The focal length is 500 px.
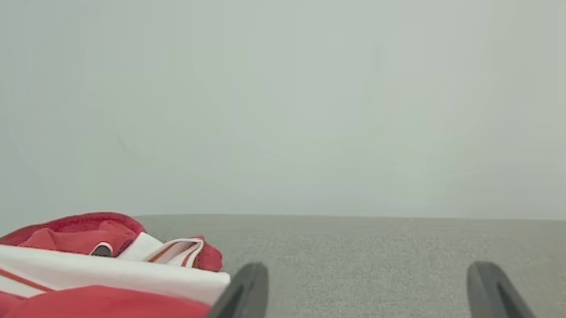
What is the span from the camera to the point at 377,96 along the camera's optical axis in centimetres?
62.7

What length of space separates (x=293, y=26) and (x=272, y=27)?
0.079 feet

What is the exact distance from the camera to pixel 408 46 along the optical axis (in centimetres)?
60.8

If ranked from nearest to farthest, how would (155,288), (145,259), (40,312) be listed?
(40,312), (155,288), (145,259)

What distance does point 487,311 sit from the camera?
0.279ft

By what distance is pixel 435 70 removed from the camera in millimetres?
610

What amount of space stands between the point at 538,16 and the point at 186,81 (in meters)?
0.423

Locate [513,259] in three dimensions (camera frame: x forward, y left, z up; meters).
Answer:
(0.374, -0.186, -0.078)

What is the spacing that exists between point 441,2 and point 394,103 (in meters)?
0.122

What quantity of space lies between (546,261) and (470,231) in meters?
0.081

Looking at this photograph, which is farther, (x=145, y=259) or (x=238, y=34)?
(x=238, y=34)

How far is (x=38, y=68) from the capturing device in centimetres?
68.2

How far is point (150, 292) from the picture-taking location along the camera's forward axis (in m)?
0.279

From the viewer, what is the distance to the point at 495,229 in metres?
0.439

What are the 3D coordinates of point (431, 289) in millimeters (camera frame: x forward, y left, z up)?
(334, -106, -91)

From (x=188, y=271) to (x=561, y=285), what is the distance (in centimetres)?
26.0

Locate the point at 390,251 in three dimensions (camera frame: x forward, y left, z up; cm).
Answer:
(39.8, -8.9, -7.5)

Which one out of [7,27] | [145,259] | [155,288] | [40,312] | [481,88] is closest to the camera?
[40,312]

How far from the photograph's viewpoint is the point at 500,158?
0.622 metres

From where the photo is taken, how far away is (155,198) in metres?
0.702

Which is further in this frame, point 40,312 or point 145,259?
point 145,259

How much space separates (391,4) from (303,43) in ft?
0.363

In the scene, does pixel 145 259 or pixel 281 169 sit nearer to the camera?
pixel 145 259
